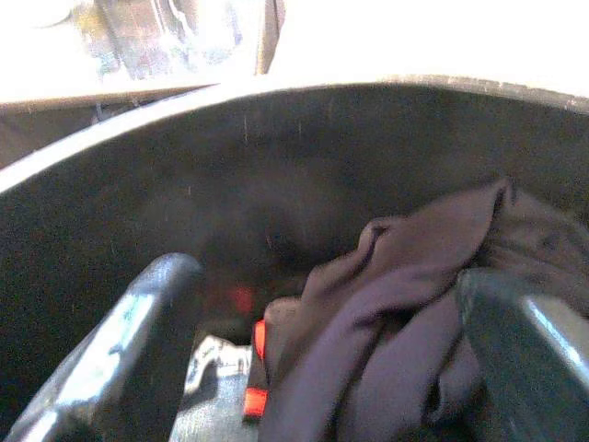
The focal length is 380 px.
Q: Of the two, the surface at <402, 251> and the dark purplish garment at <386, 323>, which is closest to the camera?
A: The dark purplish garment at <386, 323> is closest.
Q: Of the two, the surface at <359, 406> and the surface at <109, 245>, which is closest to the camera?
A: The surface at <359, 406> is closest.
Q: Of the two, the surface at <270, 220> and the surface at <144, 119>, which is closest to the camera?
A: The surface at <144, 119> is closest.
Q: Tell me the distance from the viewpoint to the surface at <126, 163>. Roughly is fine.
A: About 0.15 m.
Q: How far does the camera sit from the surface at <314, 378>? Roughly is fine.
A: It's about 0.14 m away.
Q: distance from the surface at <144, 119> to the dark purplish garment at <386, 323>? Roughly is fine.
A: Approximately 0.12 m.
